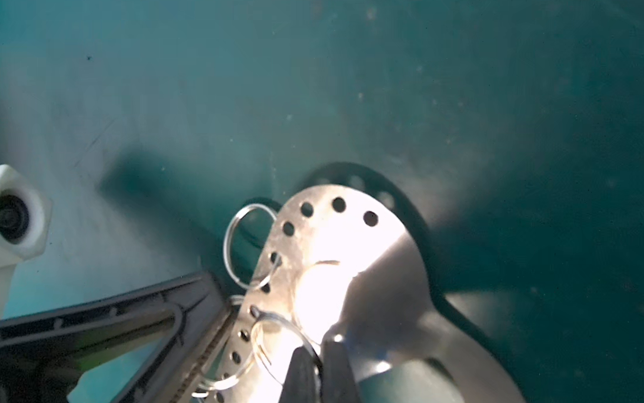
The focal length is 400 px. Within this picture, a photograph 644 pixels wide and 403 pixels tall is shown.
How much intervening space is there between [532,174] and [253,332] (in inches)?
3.80

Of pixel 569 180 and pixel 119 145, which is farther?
pixel 119 145

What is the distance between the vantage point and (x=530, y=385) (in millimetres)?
93

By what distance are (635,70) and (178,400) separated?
12.2 centimetres

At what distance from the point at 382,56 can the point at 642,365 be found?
0.07 m

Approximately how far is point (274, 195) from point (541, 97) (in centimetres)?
7.4

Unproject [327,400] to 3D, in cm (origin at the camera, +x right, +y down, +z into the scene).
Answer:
(0.1, 3.4, 8.0)

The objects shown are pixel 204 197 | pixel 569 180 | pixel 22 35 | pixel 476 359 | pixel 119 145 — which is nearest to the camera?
pixel 569 180

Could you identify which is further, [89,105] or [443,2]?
[89,105]

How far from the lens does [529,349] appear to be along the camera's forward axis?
0.297 ft

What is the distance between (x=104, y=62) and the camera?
0.15m

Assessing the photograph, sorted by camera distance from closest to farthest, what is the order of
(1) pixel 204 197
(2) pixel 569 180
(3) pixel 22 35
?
(2) pixel 569 180 → (1) pixel 204 197 → (3) pixel 22 35

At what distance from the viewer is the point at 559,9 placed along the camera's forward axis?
0.07m

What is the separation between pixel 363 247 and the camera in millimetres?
106

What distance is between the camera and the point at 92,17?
0.15 meters

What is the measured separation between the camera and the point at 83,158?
180mm

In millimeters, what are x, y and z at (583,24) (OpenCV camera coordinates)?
(47, -30, 68)

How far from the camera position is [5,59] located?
0.668ft

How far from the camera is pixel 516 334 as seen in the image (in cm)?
9.1

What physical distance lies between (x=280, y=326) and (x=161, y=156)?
0.236ft

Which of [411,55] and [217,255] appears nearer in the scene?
[411,55]

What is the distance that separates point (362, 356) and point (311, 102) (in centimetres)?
6.6

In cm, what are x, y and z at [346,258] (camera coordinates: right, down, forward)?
(0.7, 1.3, 11.0)
